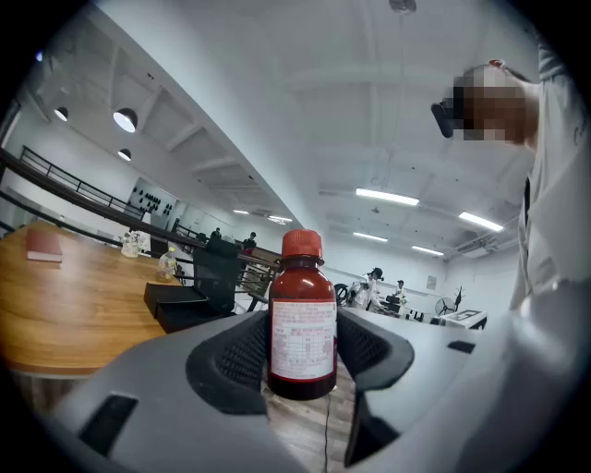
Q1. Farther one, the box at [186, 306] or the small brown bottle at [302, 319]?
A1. box

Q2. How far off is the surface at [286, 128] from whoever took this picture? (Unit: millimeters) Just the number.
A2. 2038

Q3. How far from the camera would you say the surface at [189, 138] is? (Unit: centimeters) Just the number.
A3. 291.9

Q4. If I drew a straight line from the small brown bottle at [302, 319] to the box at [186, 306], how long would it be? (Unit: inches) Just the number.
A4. 24.4

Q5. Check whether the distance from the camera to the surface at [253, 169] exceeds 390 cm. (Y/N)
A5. N

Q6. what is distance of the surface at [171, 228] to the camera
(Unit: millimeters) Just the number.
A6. 4867

